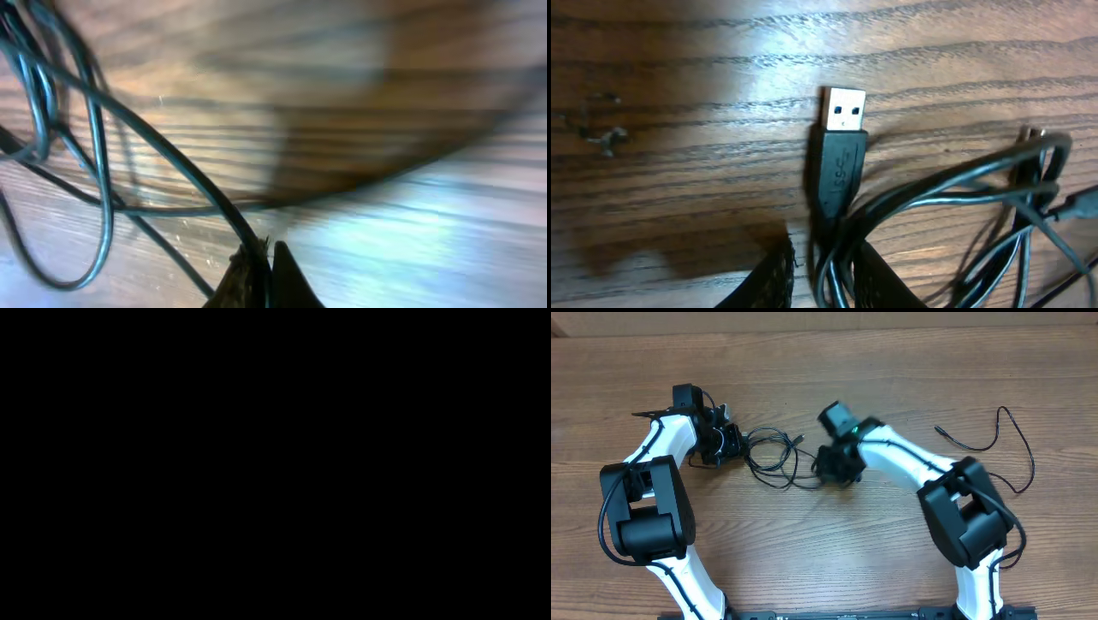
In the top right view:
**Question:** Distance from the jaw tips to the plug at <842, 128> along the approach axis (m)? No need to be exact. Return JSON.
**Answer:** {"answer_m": 0.01}

